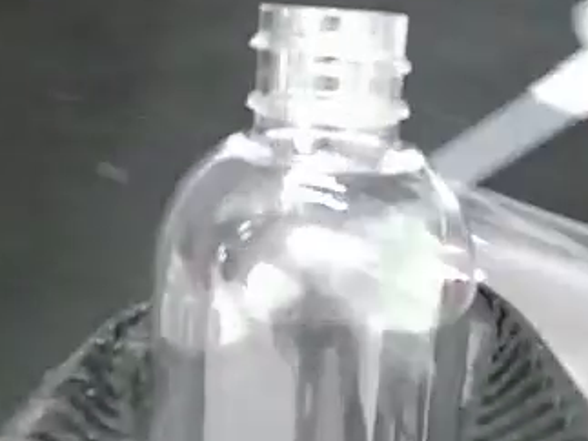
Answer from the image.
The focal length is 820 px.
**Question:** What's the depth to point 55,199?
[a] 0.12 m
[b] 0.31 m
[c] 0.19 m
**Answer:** c

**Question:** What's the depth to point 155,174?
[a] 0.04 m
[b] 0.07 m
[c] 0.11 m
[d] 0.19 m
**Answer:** d

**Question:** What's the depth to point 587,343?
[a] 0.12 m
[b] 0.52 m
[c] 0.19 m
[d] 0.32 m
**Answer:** c

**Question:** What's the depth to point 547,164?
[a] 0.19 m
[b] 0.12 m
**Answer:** a

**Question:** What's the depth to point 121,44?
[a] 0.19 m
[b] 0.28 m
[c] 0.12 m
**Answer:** a

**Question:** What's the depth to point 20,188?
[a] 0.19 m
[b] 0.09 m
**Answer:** a

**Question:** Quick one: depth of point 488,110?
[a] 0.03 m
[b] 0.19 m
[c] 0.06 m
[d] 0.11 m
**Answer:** b

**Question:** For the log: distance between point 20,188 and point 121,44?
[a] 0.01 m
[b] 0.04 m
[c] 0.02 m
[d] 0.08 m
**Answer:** b

